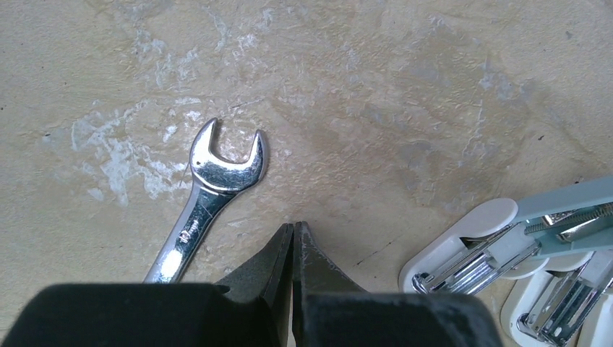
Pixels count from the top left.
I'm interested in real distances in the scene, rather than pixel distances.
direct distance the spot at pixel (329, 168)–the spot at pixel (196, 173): 6.2 cm
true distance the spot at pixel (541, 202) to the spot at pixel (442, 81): 6.8 cm
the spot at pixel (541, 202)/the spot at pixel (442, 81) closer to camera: the spot at pixel (541, 202)
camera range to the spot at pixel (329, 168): 15.0 cm
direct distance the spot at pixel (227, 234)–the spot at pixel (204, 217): 1.4 cm
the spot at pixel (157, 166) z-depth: 14.8 cm
